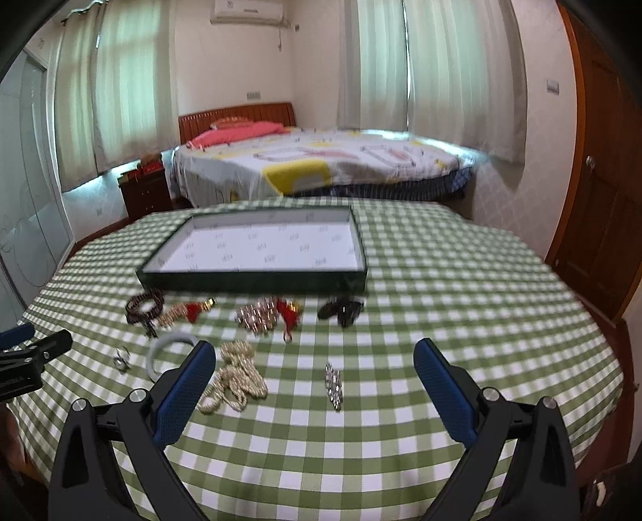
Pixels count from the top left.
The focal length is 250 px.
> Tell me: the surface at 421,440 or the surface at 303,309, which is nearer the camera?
the surface at 421,440
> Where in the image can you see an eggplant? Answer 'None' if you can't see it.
None
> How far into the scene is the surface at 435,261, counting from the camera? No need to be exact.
about 35 centimetres
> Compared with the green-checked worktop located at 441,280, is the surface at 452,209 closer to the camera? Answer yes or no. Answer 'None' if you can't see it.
no
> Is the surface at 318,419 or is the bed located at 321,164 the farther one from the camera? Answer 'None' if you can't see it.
the bed located at 321,164
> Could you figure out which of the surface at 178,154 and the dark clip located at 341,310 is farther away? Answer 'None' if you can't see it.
the surface at 178,154
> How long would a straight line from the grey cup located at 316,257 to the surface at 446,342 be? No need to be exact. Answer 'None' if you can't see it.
None
